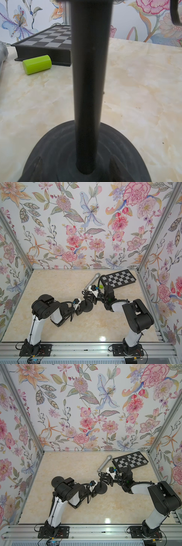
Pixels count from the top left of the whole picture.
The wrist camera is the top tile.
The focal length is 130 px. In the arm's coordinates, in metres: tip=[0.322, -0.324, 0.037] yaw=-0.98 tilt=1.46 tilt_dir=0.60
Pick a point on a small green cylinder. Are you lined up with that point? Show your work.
Small green cylinder: pixel (37, 64)
Spot straight below the gripper: (76, 163)
Error right in the image ≈ -0.086 m
Error up in the image ≈ 0.204 m
Image right, in the arm's axes = (cos(yaw), sin(yaw)) = (cos(-0.98), sin(-0.98)) = (0.557, -0.830)
Image up, in the arm's axes = (-sin(yaw), cos(yaw)) = (0.830, 0.557)
Move = error right × image right + error up × image up = -0.086 × (0.557, -0.830) + 0.204 × (0.830, 0.557) = (0.121, 0.185) m
New position = tip + move = (0.322, -0.324) + (0.121, 0.185) = (0.443, -0.139) m
Distance to move = √(0.121² + 0.185²) = 0.221 m
Lined up (within 0.02 m)? 0.221 ≥ 0.02, so no
